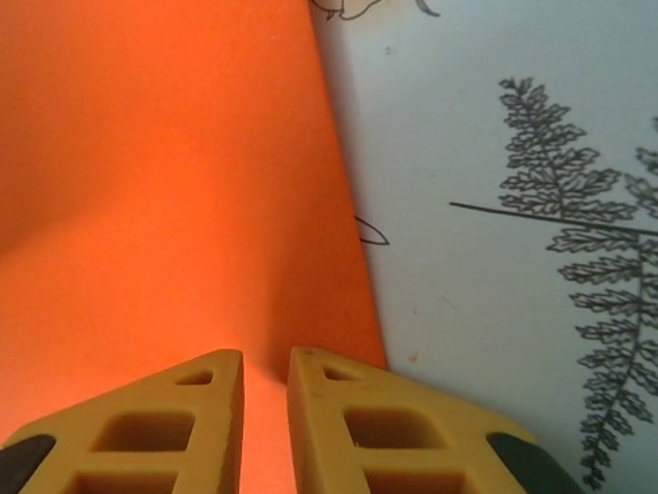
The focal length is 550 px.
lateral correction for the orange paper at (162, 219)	left
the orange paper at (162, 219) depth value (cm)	10.1
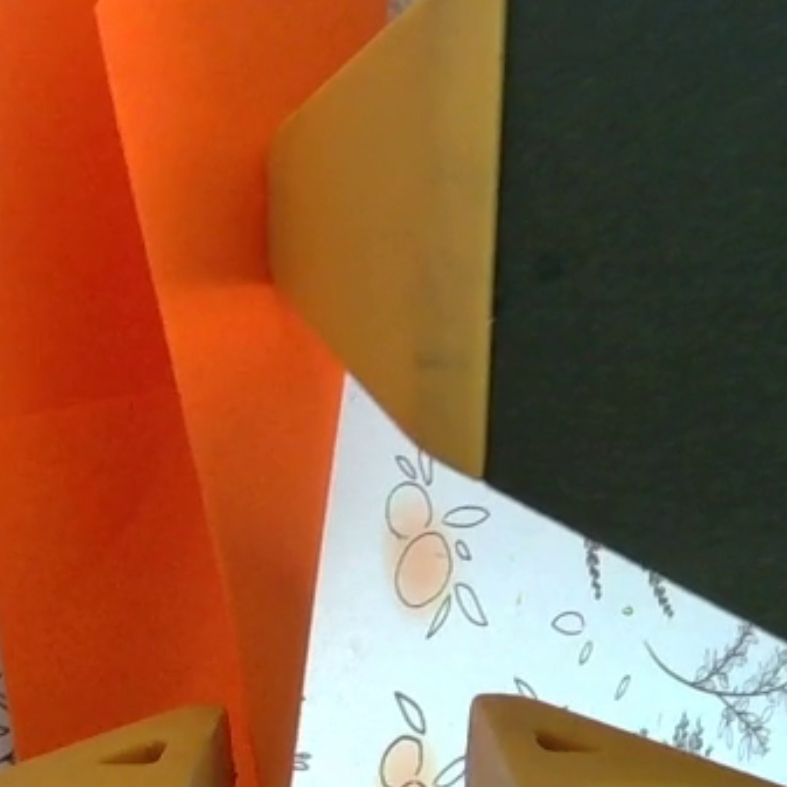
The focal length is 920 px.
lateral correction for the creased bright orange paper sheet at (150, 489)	left
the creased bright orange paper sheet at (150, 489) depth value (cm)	11.3
